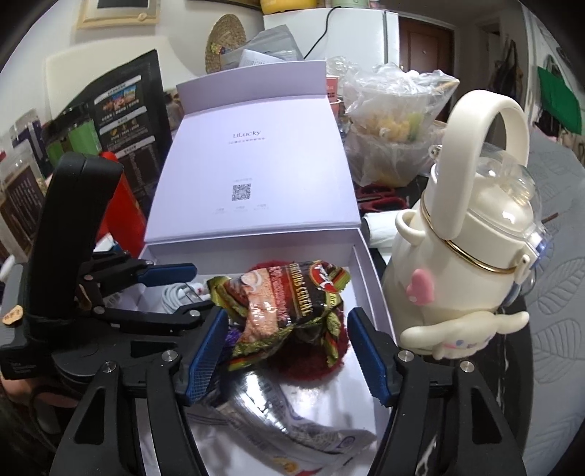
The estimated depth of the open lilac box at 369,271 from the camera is 17.2 cm.
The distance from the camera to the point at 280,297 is 12.0 cm.
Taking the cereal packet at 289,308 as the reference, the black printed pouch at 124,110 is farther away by 9.9 cm.
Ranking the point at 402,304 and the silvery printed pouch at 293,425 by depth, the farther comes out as the point at 402,304.
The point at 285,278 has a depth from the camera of 12.8 cm.
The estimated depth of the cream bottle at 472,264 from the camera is 8.5 cm.
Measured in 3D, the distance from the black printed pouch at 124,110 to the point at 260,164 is 23.2 cm.
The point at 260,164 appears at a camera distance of 22.7 cm.
